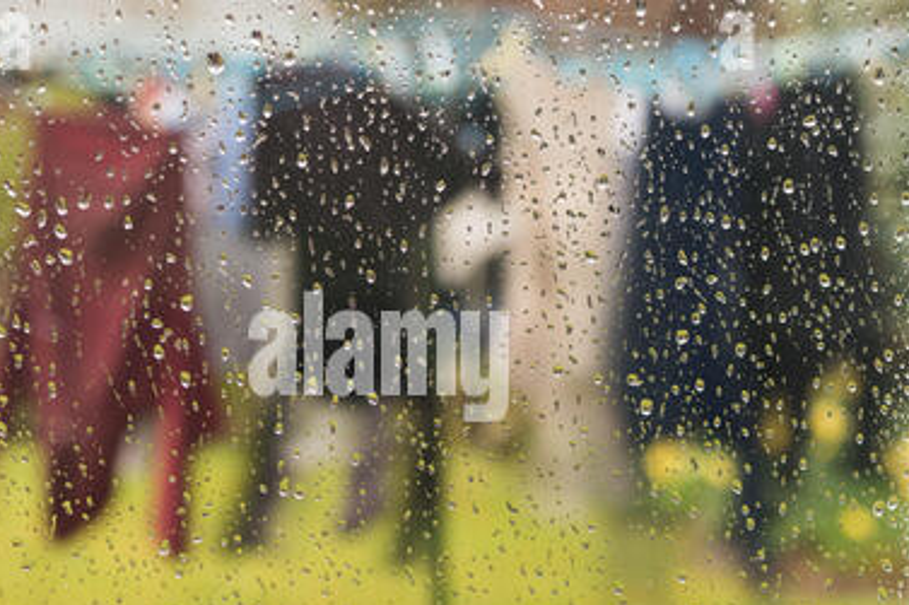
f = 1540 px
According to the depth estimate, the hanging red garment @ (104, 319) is 3.01 meters from the camera.
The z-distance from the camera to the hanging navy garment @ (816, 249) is 3.05 meters.
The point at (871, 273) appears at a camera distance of 3.07 meters.
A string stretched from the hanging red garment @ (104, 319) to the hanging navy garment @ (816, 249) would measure 1.41 meters.
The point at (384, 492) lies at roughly 3.06 meters from the camera.
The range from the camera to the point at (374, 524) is 3.07 meters.
